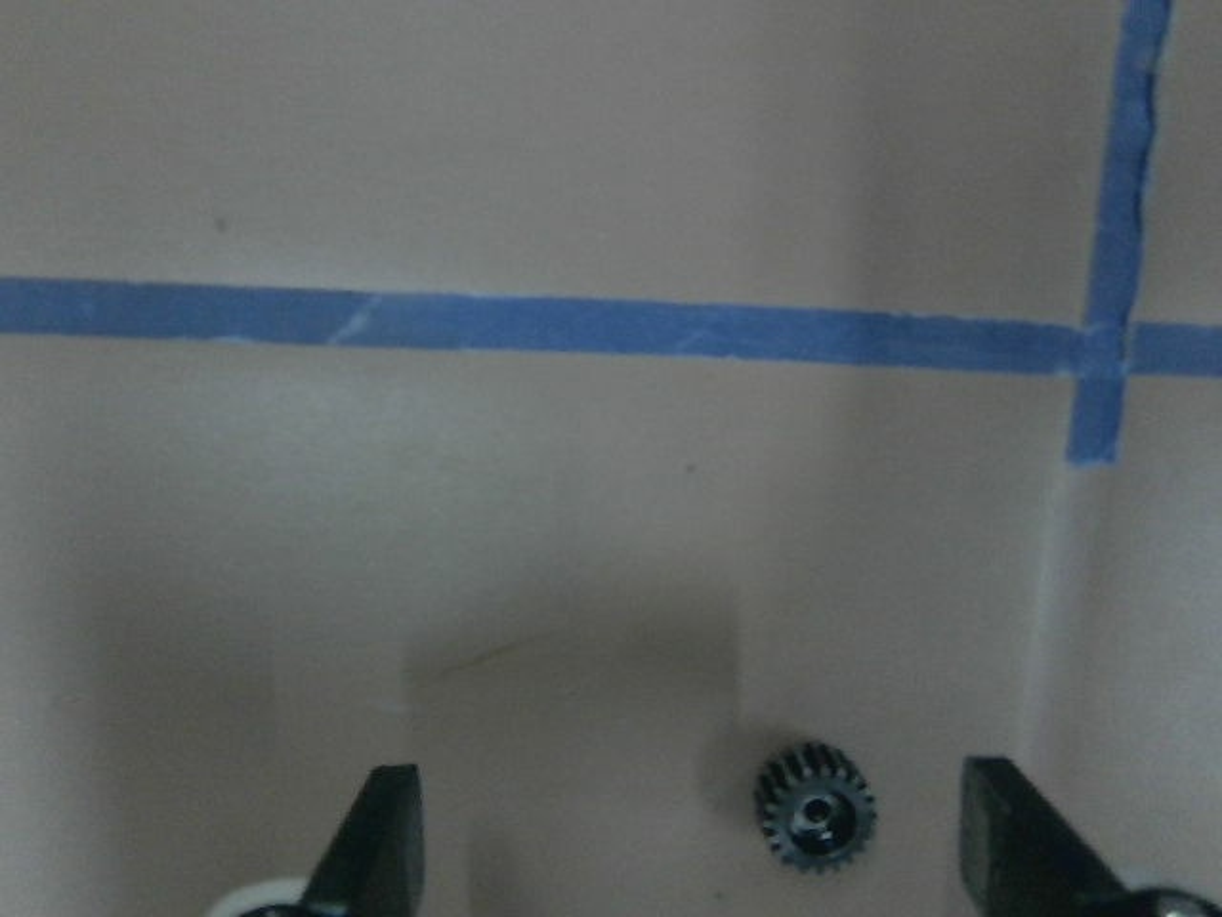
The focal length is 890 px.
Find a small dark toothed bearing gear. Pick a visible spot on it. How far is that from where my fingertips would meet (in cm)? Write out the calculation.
Where the fingertips would meet: at (684, 779), depth ≈ 16.0 cm
Small dark toothed bearing gear: at (812, 793), depth ≈ 16.9 cm
Forward = object depth - fingertip depth = 16.9 - 16.0 = 0.9 cm
Right of the fingertips ≈ 2.5 cm
Down from the fingertips ≈ 0.6 cm
Straight-line distance = √(forward² + right² + down²) = √(0.9² + 2.5² + 0.6²) = 2.7 cm
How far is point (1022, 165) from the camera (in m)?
0.163
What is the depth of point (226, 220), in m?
0.158
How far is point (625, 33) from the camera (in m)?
0.157
